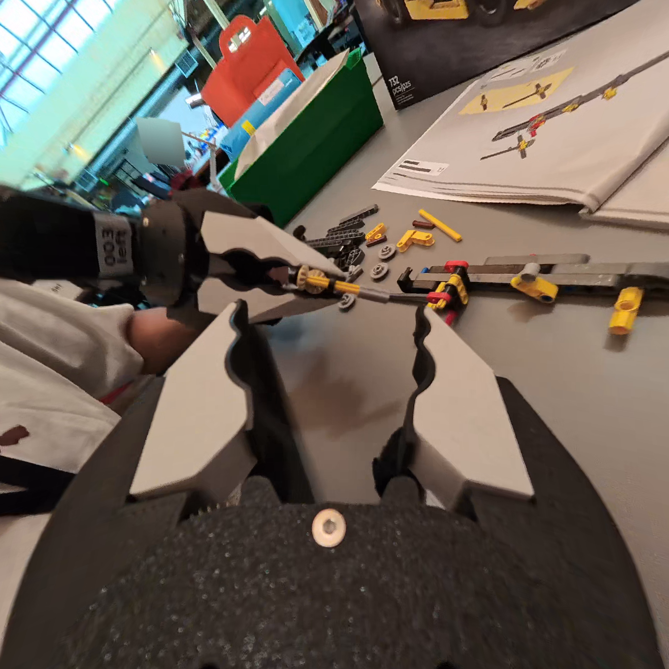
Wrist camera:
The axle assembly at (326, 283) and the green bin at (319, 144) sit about 0.409 m from each other.
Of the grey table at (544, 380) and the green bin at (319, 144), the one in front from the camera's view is the grey table.
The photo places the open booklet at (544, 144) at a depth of 0.221 m.
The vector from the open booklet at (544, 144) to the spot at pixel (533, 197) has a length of 0.064 m.
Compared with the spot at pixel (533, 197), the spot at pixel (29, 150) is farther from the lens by 4.205 m.
